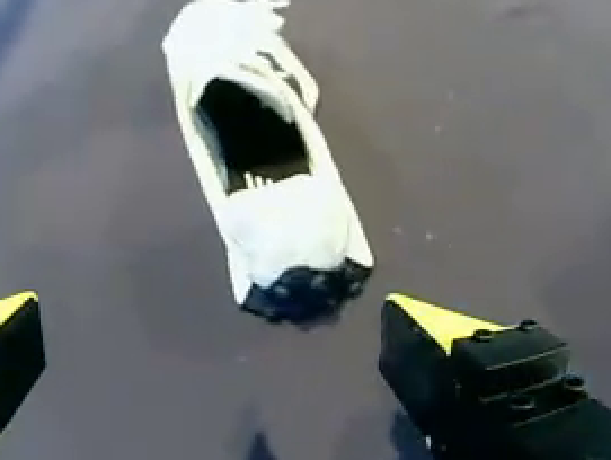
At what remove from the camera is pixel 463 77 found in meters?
0.36

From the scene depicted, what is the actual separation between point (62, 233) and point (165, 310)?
12.8 centimetres

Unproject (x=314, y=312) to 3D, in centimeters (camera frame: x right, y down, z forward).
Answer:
(0.7, 5.4, 31.1)

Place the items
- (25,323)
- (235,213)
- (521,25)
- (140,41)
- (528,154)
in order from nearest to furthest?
(25,323)
(235,213)
(528,154)
(521,25)
(140,41)

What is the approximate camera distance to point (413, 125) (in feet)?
1.17

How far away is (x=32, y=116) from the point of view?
444mm

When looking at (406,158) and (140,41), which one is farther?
(140,41)

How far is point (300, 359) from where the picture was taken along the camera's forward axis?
11.78 inches

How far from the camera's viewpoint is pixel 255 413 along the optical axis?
0.29 metres

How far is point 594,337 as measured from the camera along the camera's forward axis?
0.877ft

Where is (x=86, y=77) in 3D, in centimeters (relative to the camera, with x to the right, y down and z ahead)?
(-23.4, -16.0, 45.2)

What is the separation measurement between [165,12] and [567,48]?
423 mm

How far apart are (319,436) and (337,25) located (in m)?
0.35

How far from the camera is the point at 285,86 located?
0.914 ft

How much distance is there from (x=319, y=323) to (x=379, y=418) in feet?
0.24

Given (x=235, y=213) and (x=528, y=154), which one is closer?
(x=235, y=213)

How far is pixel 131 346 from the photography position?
319mm

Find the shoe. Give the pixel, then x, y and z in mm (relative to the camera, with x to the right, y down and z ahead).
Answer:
(258,163), at (-32, -45, 316)
